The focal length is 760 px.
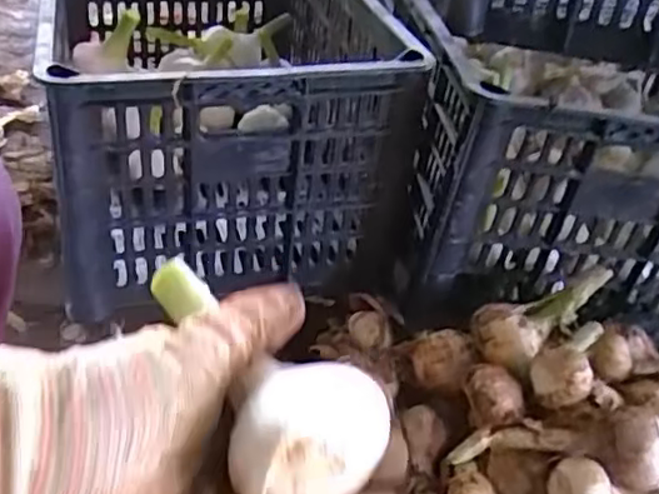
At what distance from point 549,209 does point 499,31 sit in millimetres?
183

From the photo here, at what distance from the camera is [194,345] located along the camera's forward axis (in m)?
0.265

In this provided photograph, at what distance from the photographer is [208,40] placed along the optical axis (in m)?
0.862

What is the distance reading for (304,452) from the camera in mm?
252

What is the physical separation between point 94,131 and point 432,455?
0.362 metres

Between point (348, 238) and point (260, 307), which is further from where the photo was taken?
point (348, 238)

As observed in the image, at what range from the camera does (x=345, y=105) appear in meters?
0.579

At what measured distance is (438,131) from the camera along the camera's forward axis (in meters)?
0.663

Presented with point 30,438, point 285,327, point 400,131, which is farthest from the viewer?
point 400,131

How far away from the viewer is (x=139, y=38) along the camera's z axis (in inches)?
33.47

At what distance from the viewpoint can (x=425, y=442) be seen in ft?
2.024

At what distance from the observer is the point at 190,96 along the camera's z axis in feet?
1.729

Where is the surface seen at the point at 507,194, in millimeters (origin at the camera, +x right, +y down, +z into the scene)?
(139, -42, 608)

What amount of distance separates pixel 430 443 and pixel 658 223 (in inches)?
10.11

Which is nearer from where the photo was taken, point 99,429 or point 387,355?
point 99,429

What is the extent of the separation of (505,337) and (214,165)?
26.2 cm

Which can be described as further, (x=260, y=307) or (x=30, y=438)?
(x=260, y=307)

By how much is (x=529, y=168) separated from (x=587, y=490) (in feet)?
0.772

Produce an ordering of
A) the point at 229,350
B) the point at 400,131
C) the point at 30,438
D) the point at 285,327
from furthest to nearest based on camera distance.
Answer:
the point at 400,131 > the point at 285,327 > the point at 229,350 > the point at 30,438

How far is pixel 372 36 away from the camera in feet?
2.223

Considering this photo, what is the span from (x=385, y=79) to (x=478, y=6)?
15.3 cm

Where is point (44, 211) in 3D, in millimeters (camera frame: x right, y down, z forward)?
(-287, -35, 750)

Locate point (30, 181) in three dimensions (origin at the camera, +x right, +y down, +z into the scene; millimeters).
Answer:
(-303, -66, 752)
